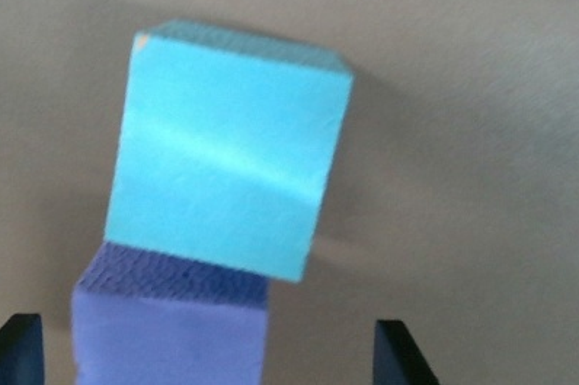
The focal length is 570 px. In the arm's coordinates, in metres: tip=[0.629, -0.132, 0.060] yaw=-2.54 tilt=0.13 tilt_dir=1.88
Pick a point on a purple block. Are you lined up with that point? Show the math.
Purple block: at (168, 377)
Spot straight below the gripper: (211, 336)
Gap right in the picture ≈ -0.014 m
Gap up in the picture ≈ -0.015 m
Picture right, in the arm's axes = (cos(yaw), sin(yaw)) = (cos(-2.54), sin(-2.54)) = (-0.824, -0.566)
Picture up, in the arm's axes = (-sin(yaw), cos(yaw)) = (0.566, -0.824)
Move = gap right × picture right + gap up × picture up = -0.014 × (-0.824, -0.566) + (-0.015) × (0.566, -0.824) = (0.003, 0.020) m
New position = tip + move = (0.629, -0.132) + (0.003, 0.020) = (0.632, -0.112) m
Length of the move = √(0.003² + 0.020²) = 0.02022 m
Lined up (within 0.02 m)? 0.02022 ≥ 0.02, so no
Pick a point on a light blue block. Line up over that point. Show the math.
Light blue block: at (227, 151)
Spot straight below the gripper: (211, 336)
Gap right in the picture ≈ 0.007 m
Gap up in the picture ≈ 0.058 m
Picture right, in the arm's axes = (cos(yaw), sin(yaw)) = (cos(-2.54), sin(-2.54)) = (-0.824, -0.566)
Picture up, in the arm's axes = (-sin(yaw), cos(yaw)) = (0.566, -0.824)
Move = gap right × picture right + gap up × picture up = 0.007 × (-0.824, -0.566) + 0.058 × (0.566, -0.824) = (0.027, -0.052) m
New position = tip + move = (0.629, -0.132) + (0.027, -0.052) = (0.656, -0.184) m
Length of the move = √(0.027² + (-0.052)²) = 0.059 m
Lined up before the move (within 0.02 m)? 0.059 ≥ 0.02, so no
